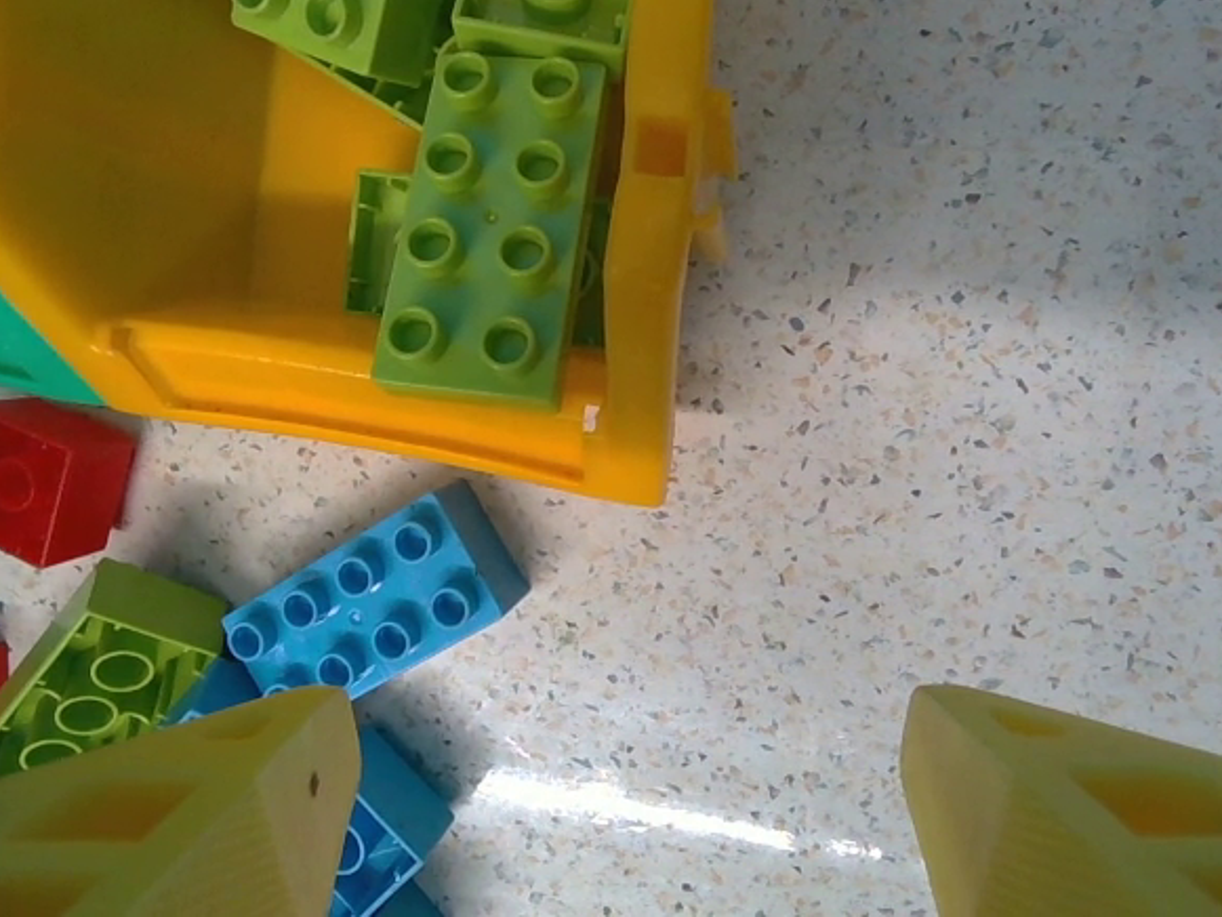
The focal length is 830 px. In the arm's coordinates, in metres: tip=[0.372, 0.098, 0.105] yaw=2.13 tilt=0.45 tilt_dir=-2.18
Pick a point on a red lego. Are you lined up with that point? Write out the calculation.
Red lego: pixel (38, 474)
Spot straight below the gripper: (704, 553)
Offset right in the image ≈ -0.157 m
Offset up in the image ≈ 0.018 m
Image right, in the arm's axes = (cos(yaw), sin(yaw)) = (cos(2.13), sin(2.13)) = (-0.531, 0.848)
Image up, in the arm's axes = (-sin(yaw), cos(yaw)) = (-0.848, -0.531)
Move = offset right · image right + offset up · image up = -0.157 · (-0.531, 0.848) + 0.018 · (-0.848, -0.531) = (0.068, -0.143) m
Goal = tip + move = (0.372, 0.098) + (0.068, -0.143) = (0.440, -0.045) m
Length of the move = √(0.068² + (-0.143)²) = 0.158 m
Lined up (within 0.02 m)? 0.158 ≥ 0.02, so no
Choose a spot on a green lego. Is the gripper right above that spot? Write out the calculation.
Green lego: pixel (478, 308)
Spot straight below the gripper: (704, 553)
Offset right in the image ≈ -0.033 m
Offset up in the image ≈ 0.051 m
Image right, in the arm's axes = (cos(yaw), sin(yaw)) = (cos(2.13), sin(2.13)) = (-0.531, 0.848)
Image up, in the arm's axes = (-sin(yaw), cos(yaw)) = (-0.848, -0.531)
Move = offset right · image right + offset up · image up = -0.033 · (-0.531, 0.848) + 0.051 · (-0.848, -0.531) = (-0.026, -0.055) m
Goal = tip + move = (0.372, 0.098) + (-0.026, -0.055) = (0.346, 0.043) m
Length of the move = √((-0.026)² + (-0.055)²) = 0.061 m
Lined up (within 0.02 m)? 0.061 ≥ 0.02, so no
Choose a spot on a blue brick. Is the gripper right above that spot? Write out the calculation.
Blue brick: pixel (428, 579)
Spot straight below the gripper: (704, 553)
Offset right in the image ≈ -0.059 m
Offset up in the image ≈ -0.004 m
Image right, in the arm's axes = (cos(yaw), sin(yaw)) = (cos(2.13), sin(2.13)) = (-0.531, 0.848)
Image up, in the arm's axes = (-sin(yaw), cos(yaw)) = (-0.848, -0.531)
Move = offset right · image right + offset up · image up = -0.059 · (-0.531, 0.848) + (-0.004) · (-0.848, -0.531) = (0.035, -0.048) m
Goal = tip + move = (0.372, 0.098) + (0.035, -0.048) = (0.407, 0.050) m
Length of the move = √(0.035² + (-0.048)²) = 0.059 m
Lined up (within 0.02 m)? 0.059 ≥ 0.02, so no
